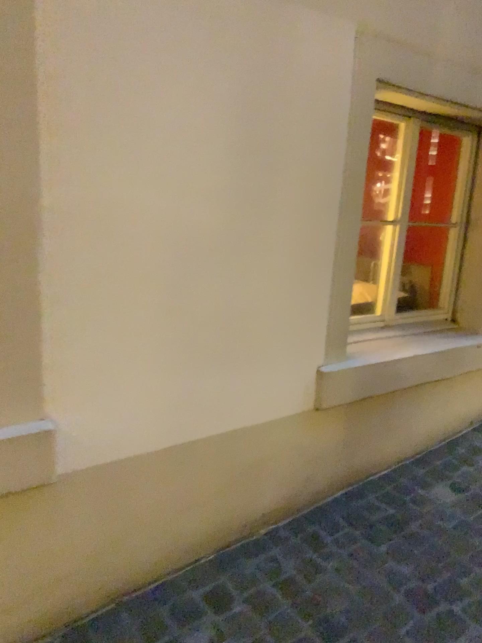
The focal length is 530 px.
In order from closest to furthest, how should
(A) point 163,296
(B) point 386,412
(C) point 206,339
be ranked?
(A) point 163,296 < (C) point 206,339 < (B) point 386,412

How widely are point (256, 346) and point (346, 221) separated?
1.89 ft

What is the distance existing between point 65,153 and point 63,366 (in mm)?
542

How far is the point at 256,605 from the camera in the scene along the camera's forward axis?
1.63m

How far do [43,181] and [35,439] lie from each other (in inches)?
25.5

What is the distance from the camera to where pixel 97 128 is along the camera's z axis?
1336mm

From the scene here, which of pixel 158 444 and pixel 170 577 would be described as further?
pixel 170 577

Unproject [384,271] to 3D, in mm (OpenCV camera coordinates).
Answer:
(672, -201, 2496)

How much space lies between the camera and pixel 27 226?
129 cm

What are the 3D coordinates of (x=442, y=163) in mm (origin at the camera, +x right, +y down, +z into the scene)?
(1084, -812, 2875)

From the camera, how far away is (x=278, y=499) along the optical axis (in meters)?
2.01

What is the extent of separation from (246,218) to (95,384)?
0.67m

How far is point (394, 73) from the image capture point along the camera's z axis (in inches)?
76.9

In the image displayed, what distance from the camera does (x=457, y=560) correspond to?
5.99 feet

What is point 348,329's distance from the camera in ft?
7.75

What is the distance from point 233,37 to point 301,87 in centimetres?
29

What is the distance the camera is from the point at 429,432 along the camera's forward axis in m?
2.52

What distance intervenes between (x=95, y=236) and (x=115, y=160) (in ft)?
0.66

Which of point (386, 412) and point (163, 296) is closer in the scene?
point (163, 296)

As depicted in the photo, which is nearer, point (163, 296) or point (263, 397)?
point (163, 296)

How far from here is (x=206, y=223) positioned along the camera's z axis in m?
1.59

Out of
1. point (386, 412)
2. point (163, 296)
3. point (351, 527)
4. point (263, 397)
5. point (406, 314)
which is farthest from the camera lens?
point (406, 314)

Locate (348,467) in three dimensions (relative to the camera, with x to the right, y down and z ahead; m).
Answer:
(0.45, 0.63, 2.22)
